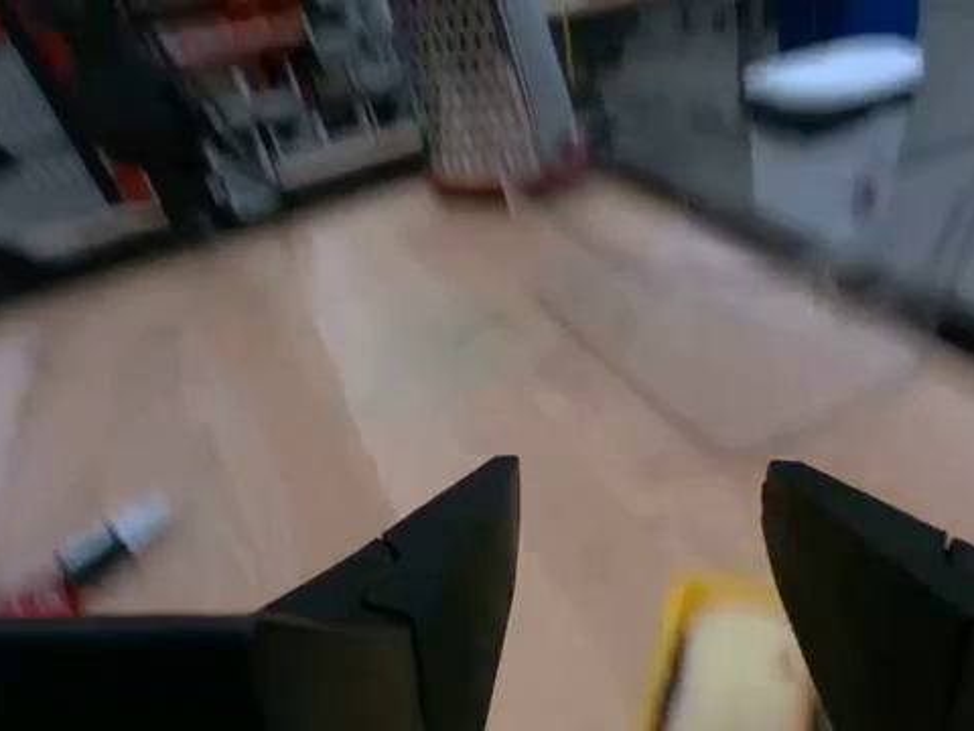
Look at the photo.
Relative to the hand, does the pale pastry at [745, 677] fall on the left or right?
Right.
How far does the TCP still need to travel forward to reach the level of the pale pastry at [745, 677]? Use centimeters.
4.9 cm.
What's the image-vertical offset of the pale pastry at [745, 677] from the gripper's line in the wrist camera? Use centimeters.
9.3 cm down.
